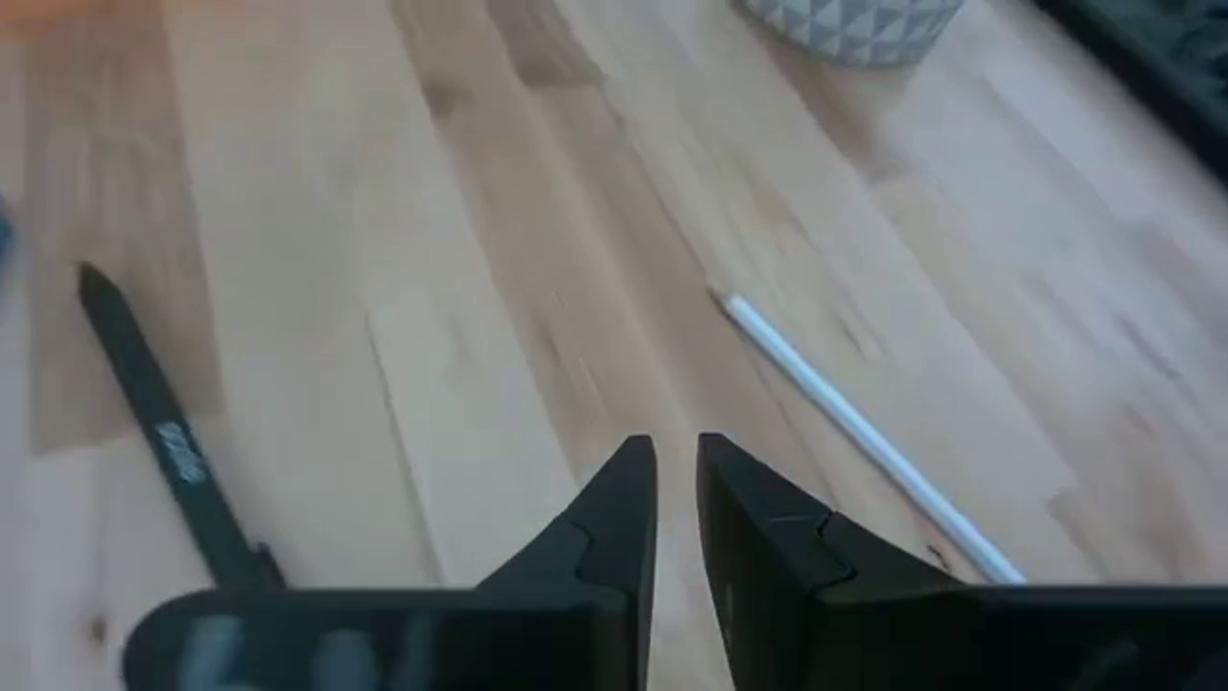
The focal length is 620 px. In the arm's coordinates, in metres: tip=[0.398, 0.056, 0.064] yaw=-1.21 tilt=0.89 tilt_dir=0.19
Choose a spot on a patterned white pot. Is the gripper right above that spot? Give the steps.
Patterned white pot: at (864, 31)
Where the gripper would land: (596, 547)
Offset right in the picture: about 0.127 m
Offset up in the picture: about 0.250 m
Picture right, in the arm's axes = (cos(yaw), sin(yaw)) = (cos(-1.21), sin(-1.21)) = (0.353, -0.936)
Picture up, in the arm's axes = (-sin(yaw), cos(yaw)) = (0.936, 0.353)
Move = offset right * picture right + offset up * picture up = 0.127 * (0.353, -0.936) + 0.250 * (0.936, 0.353) = (0.279, -0.031) m
Goal = tip + move = (0.398, 0.056) + (0.279, -0.031) = (0.677, 0.025) m
Length of the move = sqrt(0.279^2 + (-0.031)^2) = 0.281 m
Lined up (within 0.02 m)? 0.281 >= 0.02, so no
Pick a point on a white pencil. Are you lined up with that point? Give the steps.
White pencil: at (820, 392)
Where the gripper would land: (596, 547)
Offset right in the picture: about 0.077 m
Offset up in the picture: about 0.054 m
Picture right, in the arm's axes = (cos(yaw), sin(yaw)) = (cos(-1.21), sin(-1.21)) = (0.353, -0.936)
Picture up, in the arm's axes = (-sin(yaw), cos(yaw)) = (0.936, 0.353)
Move = offset right * picture right + offset up * picture up = 0.077 * (0.353, -0.936) + 0.054 * (0.936, 0.353) = (0.078, -0.053) m
Goal = tip + move = (0.398, 0.056) + (0.078, -0.053) = (0.476, 0.003) m
Length of the move = sqrt(0.078^2 + (-0.053)^2) = 0.094 m
Lined up (within 0.02 m)? 0.094 >= 0.02, so no
